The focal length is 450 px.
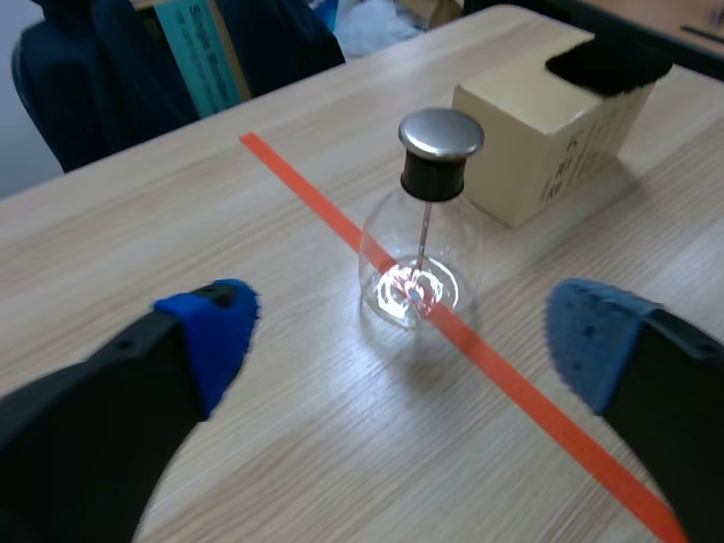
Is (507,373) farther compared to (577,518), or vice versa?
(507,373)

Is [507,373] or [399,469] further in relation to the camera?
[507,373]

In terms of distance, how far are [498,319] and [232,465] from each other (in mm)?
222

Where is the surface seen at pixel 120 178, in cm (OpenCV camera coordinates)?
(-25.7, -9.9, 48.0)

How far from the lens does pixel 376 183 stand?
1.513ft

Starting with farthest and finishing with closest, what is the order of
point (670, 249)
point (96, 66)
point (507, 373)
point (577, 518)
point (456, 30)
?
point (456, 30) → point (96, 66) → point (670, 249) → point (507, 373) → point (577, 518)

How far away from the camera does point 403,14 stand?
7.072 ft

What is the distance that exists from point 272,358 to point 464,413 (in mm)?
145

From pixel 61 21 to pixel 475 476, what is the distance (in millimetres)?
672

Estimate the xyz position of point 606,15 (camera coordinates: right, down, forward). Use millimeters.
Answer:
(388, -406, 707)

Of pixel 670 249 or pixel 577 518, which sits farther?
pixel 670 249

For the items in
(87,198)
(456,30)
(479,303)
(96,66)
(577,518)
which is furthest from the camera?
(456,30)

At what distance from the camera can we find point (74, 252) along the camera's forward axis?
0.413 meters

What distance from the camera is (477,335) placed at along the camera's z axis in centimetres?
34.6

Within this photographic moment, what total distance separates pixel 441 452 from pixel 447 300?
107mm

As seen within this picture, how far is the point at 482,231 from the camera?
41.6cm

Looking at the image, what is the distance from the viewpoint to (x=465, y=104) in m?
0.388

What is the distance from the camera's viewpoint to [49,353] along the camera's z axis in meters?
0.346

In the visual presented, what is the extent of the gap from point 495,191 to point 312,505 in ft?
0.985

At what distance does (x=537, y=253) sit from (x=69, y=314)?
15.80 inches

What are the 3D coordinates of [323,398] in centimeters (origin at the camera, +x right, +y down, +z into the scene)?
(-2.7, 9.0, 31.6)

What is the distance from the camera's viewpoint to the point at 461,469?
11.16 inches

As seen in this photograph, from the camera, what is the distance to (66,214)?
44.8 cm
